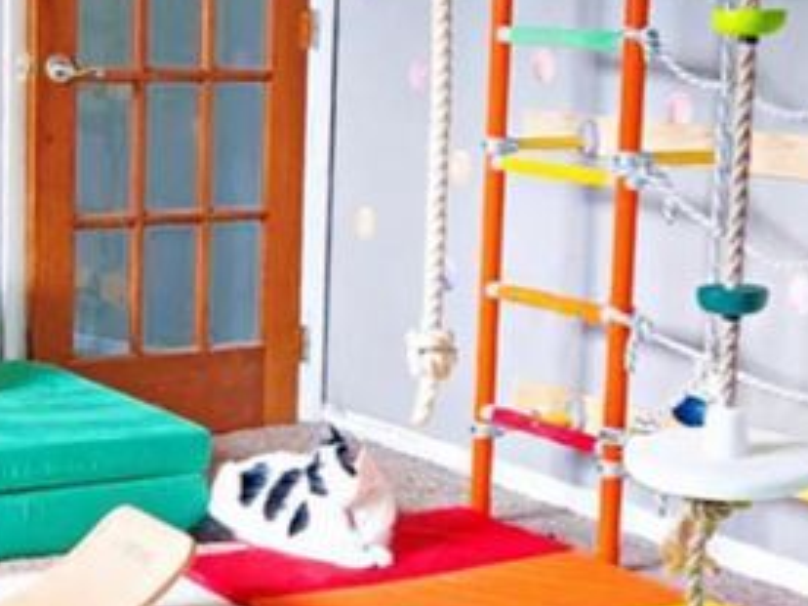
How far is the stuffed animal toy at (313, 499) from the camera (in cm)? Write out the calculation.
Edges: (206, 506), (397, 506)
Physical size ≈ 33.0 cm
Size in the image = 397 − 206 = 191 px
Focal length ≈ 1960 px
Distance = focal length × physical size ÷ size in the image = 1960 × 33.0 ÷ 191 = 338.6 cm
